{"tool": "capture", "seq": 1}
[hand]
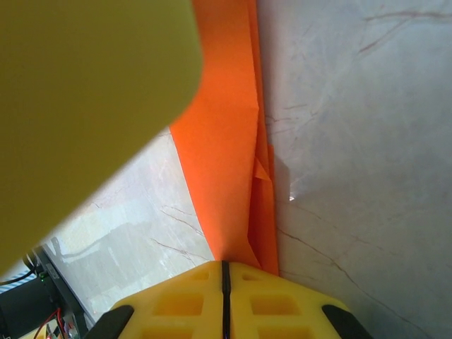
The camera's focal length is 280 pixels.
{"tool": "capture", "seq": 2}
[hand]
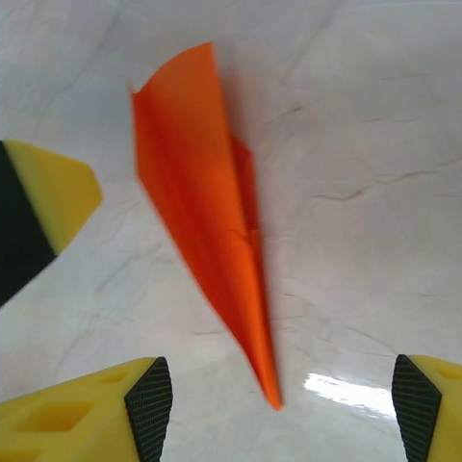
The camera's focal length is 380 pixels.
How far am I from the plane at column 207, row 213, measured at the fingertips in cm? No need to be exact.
13 cm.
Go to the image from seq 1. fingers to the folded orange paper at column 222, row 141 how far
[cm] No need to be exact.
5 cm.
